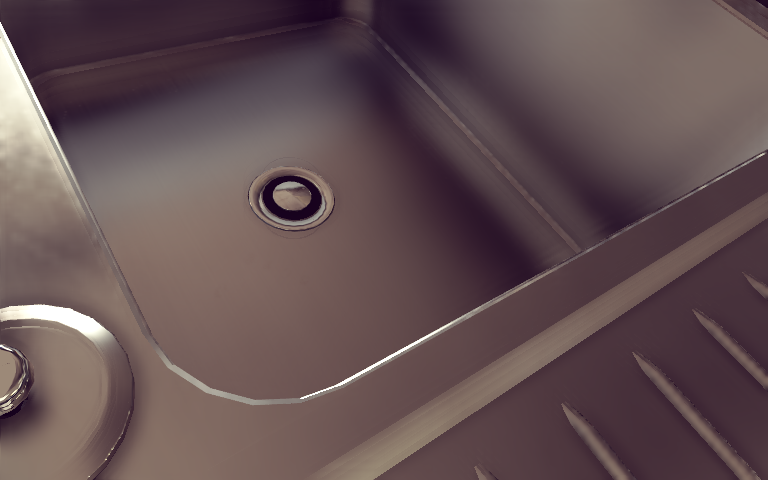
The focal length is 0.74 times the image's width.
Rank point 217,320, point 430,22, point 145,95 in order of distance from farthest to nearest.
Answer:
point 430,22 → point 145,95 → point 217,320

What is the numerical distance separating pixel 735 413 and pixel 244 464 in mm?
194

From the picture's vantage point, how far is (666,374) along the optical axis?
0.781 feet

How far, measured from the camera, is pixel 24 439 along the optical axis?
0.162 meters

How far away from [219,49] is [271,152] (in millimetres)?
189

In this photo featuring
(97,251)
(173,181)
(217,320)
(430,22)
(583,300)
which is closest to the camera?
(97,251)

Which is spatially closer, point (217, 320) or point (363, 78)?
point (217, 320)

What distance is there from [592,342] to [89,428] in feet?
0.615

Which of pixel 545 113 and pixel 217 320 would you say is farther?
pixel 545 113

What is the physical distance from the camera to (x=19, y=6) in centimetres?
58.0

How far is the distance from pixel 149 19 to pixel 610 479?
2.218 feet

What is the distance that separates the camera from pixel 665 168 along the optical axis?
1.769 feet

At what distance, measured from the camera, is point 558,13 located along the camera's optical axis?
0.578 m

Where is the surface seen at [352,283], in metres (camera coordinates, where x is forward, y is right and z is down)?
(0.564, -0.031, 0.043)

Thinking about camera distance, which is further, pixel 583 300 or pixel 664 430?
pixel 583 300

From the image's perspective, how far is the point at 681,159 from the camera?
0.524m

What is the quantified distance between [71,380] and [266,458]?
0.063 m

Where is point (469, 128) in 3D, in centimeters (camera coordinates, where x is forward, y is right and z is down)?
(73.4, 10.9, -14.2)

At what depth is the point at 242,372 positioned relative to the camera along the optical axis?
0.487 metres

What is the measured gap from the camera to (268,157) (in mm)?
641

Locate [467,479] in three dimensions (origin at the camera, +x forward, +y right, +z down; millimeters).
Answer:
(195, 28, 81)

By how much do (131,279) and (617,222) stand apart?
481 millimetres

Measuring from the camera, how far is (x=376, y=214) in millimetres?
623
